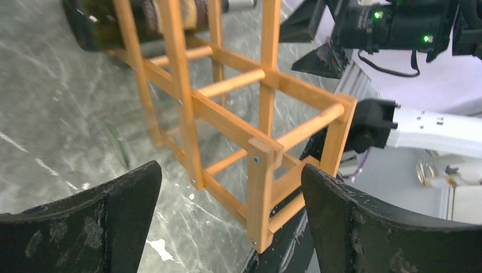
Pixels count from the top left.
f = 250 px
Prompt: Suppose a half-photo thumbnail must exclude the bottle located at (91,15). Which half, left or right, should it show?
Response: right

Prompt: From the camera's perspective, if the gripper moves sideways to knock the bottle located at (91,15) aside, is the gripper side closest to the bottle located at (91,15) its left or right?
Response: left

